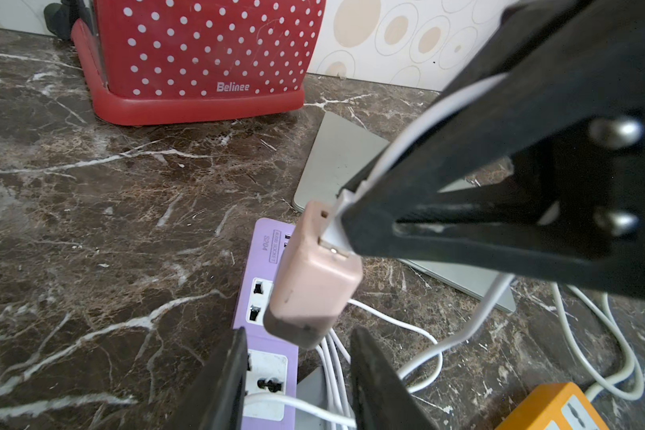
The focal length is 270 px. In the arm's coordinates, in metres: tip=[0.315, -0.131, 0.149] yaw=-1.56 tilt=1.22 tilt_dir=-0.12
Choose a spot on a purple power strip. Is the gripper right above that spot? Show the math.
Purple power strip: at (272, 234)
Where the gripper would land: (232, 396)
Offset right in the image ≈ 0.013 m
Offset up in the image ≈ 0.114 m
Image right, in the arm's axes = (cos(yaw), sin(yaw)) = (cos(-1.56), sin(-1.56)) = (0.011, -1.000)
Image up, in the arm's axes = (-sin(yaw), cos(yaw)) = (1.000, 0.011)
Move = offset right × image right + offset up × image up = 0.013 × (0.011, -1.000) + 0.114 × (1.000, 0.011) = (0.114, -0.012) m
New position = tip + move = (0.315, -0.131) + (0.114, -0.012) = (0.429, -0.143) m
Distance to move = √(0.114² + (-0.012)²) = 0.115 m
Lined up (within 0.02 m)? 0.115 ≥ 0.02, so no
